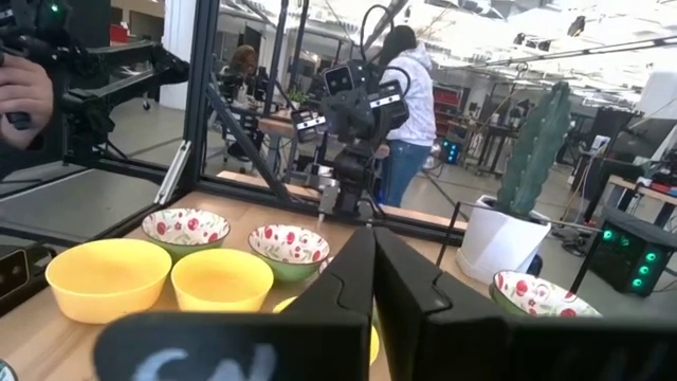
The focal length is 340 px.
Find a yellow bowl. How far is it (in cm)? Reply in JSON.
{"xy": [222, 278], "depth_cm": 47.1}
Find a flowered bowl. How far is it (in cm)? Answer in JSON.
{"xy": [523, 292], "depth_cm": 42.8}
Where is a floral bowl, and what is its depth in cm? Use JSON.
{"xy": [188, 231], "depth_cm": 54.1}
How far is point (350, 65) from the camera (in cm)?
58.9
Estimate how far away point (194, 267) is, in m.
0.45
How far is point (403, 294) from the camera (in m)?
0.07
